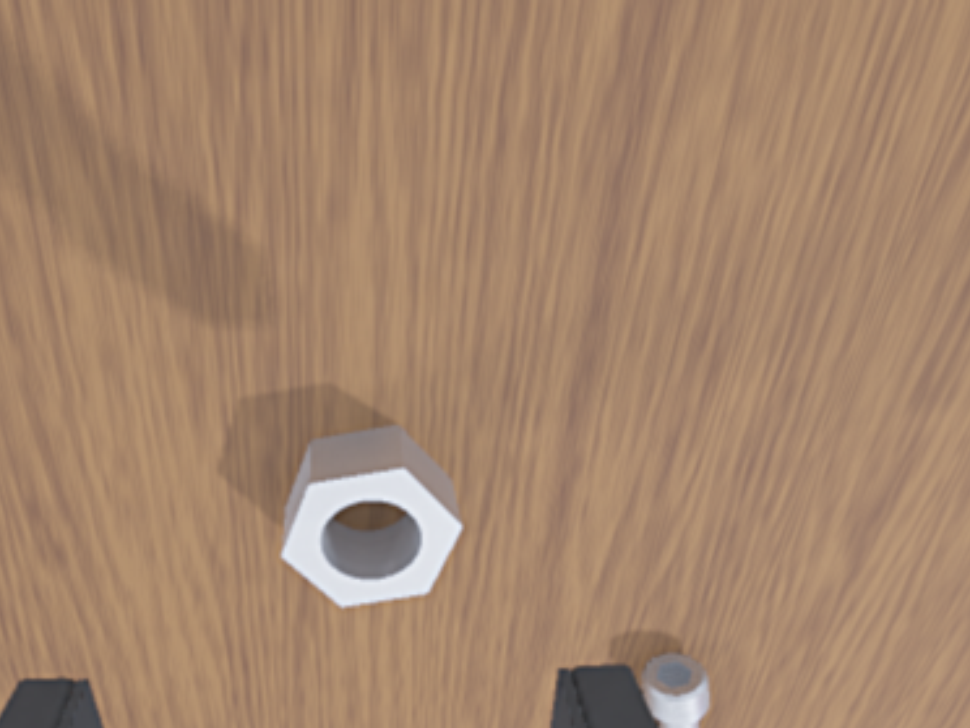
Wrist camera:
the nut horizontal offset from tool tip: 0.7cm right
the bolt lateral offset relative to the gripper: 8.2cm right
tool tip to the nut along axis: 5.7cm
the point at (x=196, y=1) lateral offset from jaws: 2.0cm left
